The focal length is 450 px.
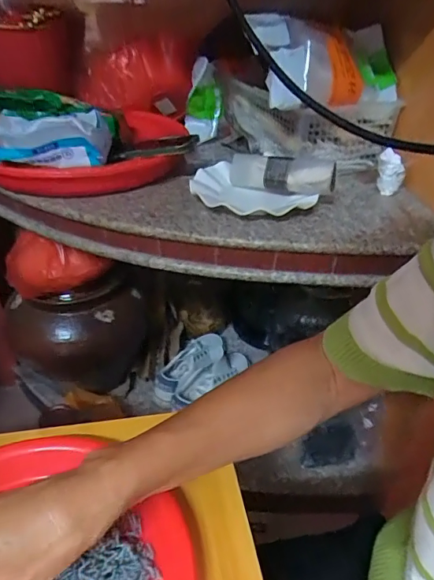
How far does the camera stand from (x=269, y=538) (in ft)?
2.75

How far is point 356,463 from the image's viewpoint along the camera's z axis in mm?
887

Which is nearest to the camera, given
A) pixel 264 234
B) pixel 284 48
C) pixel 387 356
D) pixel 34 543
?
pixel 34 543

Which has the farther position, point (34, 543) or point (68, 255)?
point (68, 255)

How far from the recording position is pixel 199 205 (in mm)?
621

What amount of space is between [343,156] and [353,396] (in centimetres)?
46.6

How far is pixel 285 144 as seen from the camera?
0.72 metres

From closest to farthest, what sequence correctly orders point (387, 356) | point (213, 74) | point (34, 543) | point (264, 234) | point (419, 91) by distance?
point (34, 543)
point (387, 356)
point (264, 234)
point (419, 91)
point (213, 74)

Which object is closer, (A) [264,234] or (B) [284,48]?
(A) [264,234]

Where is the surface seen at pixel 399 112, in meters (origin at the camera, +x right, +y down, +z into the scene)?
(0.297, -0.289, 0.728)

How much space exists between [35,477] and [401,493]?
0.66 metres

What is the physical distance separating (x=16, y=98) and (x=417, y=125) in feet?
2.07

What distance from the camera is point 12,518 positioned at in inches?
9.82

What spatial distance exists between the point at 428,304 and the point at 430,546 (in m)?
0.15

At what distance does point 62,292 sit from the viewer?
2.768 feet

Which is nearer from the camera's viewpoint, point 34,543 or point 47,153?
point 34,543

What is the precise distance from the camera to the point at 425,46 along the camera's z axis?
0.66 metres

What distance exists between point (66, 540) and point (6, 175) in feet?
1.68

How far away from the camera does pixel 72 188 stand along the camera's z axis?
621mm

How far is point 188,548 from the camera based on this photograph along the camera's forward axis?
1.091ft

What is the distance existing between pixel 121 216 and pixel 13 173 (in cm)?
16.0

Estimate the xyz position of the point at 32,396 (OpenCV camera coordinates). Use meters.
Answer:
(-0.439, 0.253, 1.067)

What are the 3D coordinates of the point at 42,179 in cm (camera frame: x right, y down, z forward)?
(-23.6, -14.9, 60.0)
